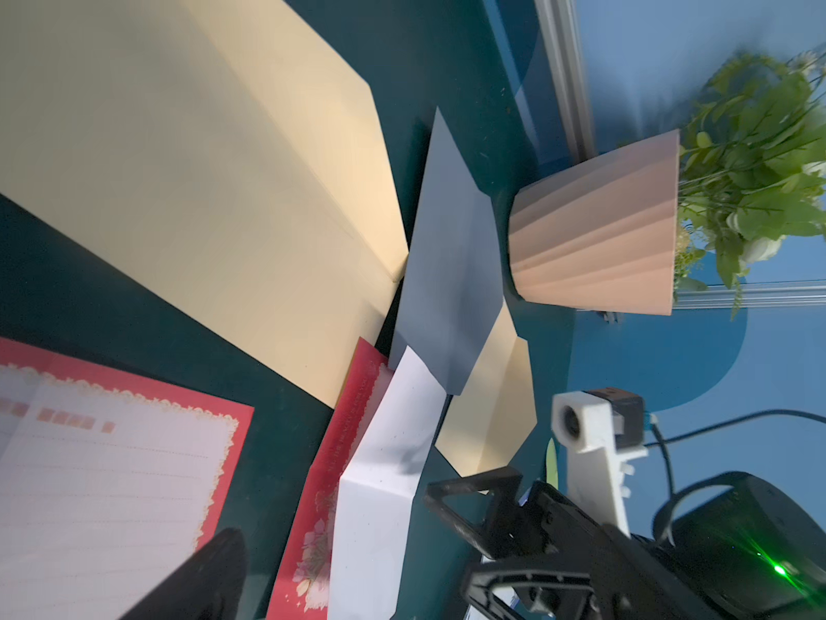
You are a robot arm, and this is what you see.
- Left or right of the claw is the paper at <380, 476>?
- I'd say left.
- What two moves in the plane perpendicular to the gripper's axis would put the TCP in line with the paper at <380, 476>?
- It's 29 millimetres to the left and 127 millimetres down.
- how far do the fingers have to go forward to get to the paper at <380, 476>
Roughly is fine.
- Approx. 131 millimetres.
